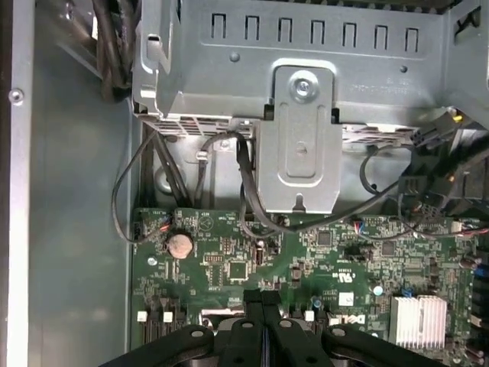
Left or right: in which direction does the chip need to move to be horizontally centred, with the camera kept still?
Left.
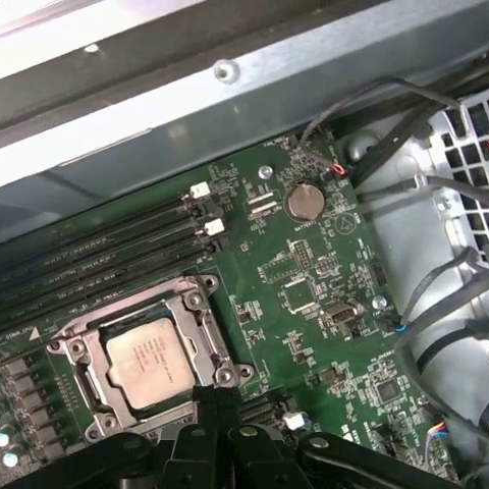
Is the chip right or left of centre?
Left.
